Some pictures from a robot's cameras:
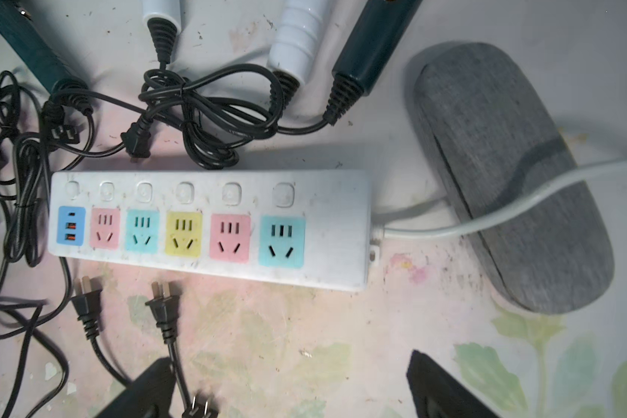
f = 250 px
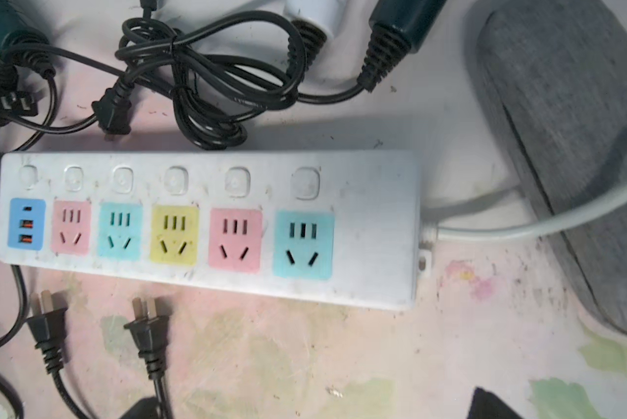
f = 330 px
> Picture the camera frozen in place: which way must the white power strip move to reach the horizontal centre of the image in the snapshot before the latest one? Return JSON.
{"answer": "right"}
